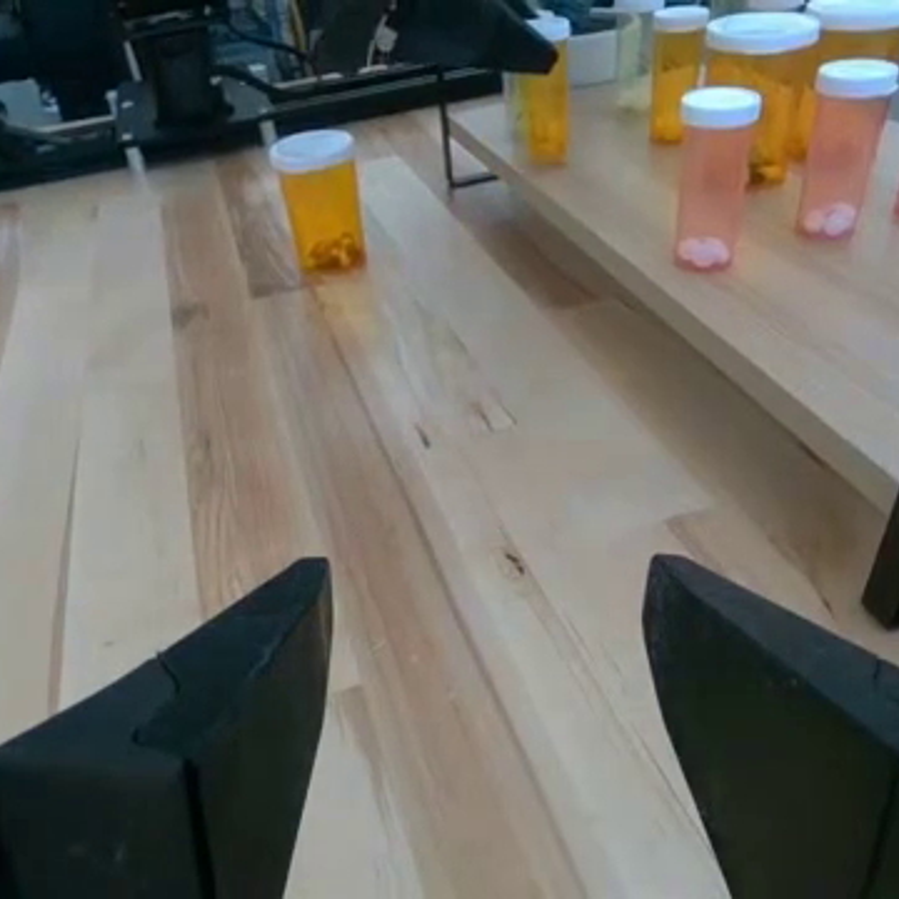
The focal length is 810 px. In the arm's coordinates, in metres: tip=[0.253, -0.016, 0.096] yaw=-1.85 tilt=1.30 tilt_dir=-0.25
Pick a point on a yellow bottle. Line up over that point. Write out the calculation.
Yellow bottle: pixel (760, 41)
Spot straight below the gripper: below the picture
Error right in the picture: about 0.130 m
Error up in the picture: about 0.285 m
Picture right, in the arm's axes = (cos(yaw), sin(yaw)) = (cos(-1.85), sin(-1.85)) = (-0.276, -0.961)
Picture up, in the arm's axes = (-sin(yaw), cos(yaw)) = (0.961, -0.276)
Move = error right * picture right + error up * picture up = 0.130 * (-0.276, -0.961) + 0.285 * (0.961, -0.276) = (0.238, -0.204) m
Goal = tip + move = (0.253, -0.016) + (0.238, -0.204) = (0.491, -0.220) m
Length of the move = sqrt(0.238^2 + (-0.204)^2) = 0.313 m
Lined up before moving (within 0.02 m)? 0.313 >= 0.02, so no
